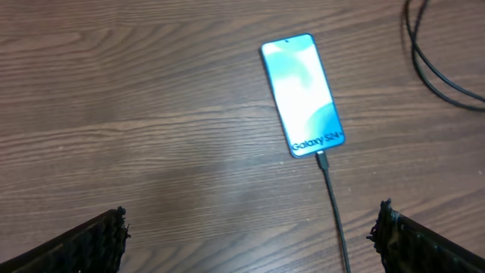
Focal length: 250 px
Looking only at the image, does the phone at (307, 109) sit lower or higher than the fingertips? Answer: Higher.
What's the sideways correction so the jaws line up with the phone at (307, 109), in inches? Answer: 3.3in right.
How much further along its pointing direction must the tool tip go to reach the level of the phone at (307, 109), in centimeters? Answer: 23.5cm.
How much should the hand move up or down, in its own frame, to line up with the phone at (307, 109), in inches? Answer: 1.5in down.
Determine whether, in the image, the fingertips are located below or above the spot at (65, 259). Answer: Above.
